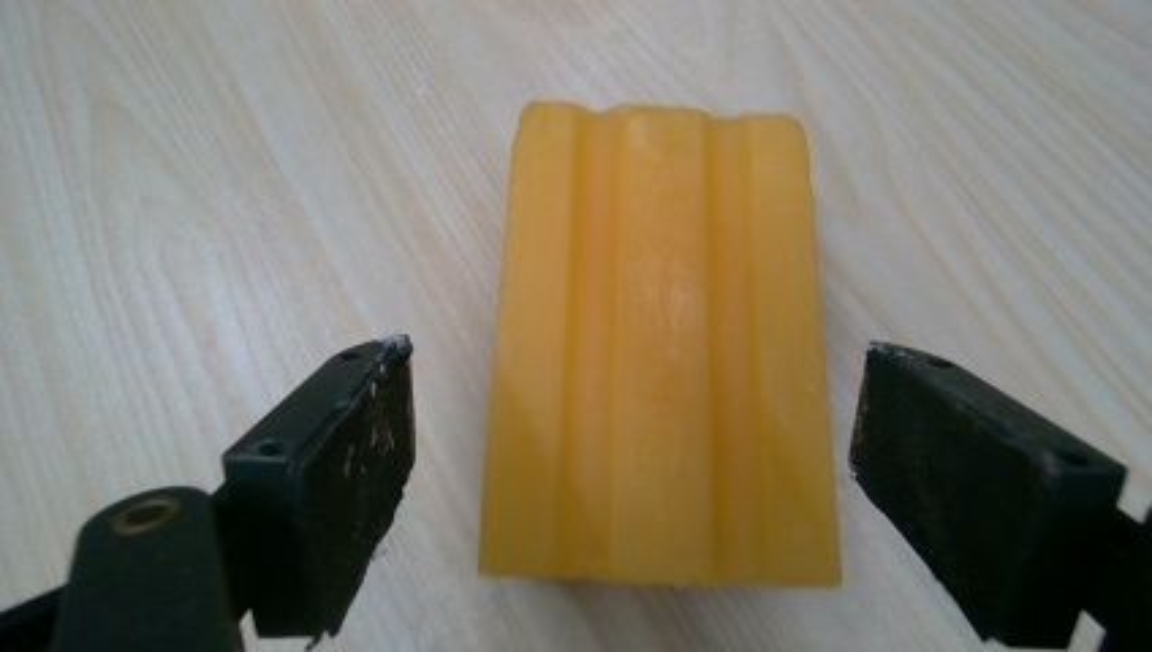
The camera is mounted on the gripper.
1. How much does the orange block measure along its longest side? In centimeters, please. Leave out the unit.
10.4
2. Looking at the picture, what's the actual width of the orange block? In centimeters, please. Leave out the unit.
7.0
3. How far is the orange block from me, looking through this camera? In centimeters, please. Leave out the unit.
12.5
